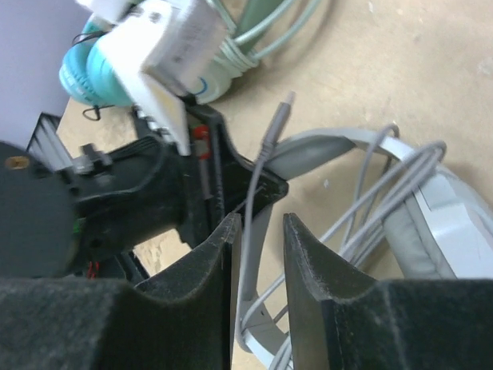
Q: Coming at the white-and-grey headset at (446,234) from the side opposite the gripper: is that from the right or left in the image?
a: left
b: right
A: b
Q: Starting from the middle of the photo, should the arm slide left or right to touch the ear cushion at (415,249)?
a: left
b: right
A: b
